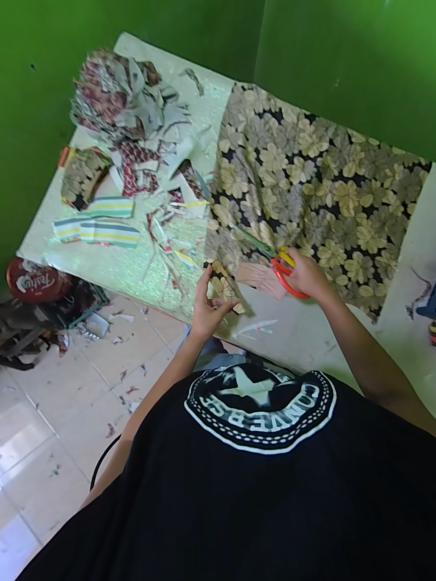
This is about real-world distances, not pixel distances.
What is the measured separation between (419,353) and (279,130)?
0.633 meters

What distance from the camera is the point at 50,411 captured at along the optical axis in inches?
48.91

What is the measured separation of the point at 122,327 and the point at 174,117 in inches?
42.07

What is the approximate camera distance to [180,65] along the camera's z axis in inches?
21.14

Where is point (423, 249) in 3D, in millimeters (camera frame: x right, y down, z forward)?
(496, -99, 523)

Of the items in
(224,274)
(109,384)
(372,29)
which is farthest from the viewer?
(109,384)

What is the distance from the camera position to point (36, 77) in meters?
0.587

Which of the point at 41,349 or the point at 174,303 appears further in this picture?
the point at 41,349

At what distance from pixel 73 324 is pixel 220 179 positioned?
46.42 inches

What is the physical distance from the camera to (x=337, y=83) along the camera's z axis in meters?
0.817

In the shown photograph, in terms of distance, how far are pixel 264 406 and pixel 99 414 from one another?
137.6 centimetres

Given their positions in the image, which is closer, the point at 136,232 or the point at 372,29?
the point at 136,232

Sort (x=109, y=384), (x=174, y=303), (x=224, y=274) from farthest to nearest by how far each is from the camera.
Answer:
(x=109, y=384) → (x=174, y=303) → (x=224, y=274)

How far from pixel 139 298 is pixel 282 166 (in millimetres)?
472

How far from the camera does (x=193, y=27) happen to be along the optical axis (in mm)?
738

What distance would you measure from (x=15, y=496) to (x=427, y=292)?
6.714 feet

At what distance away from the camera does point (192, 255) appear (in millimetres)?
526

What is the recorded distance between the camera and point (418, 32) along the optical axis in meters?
0.621

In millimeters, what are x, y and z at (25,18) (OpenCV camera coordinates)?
(-448, -636, 505)

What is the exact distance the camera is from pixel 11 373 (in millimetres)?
1225

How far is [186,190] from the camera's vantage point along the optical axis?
0.507 metres

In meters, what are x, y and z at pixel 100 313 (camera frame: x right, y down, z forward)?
(-0.684, 0.133, 1.256)
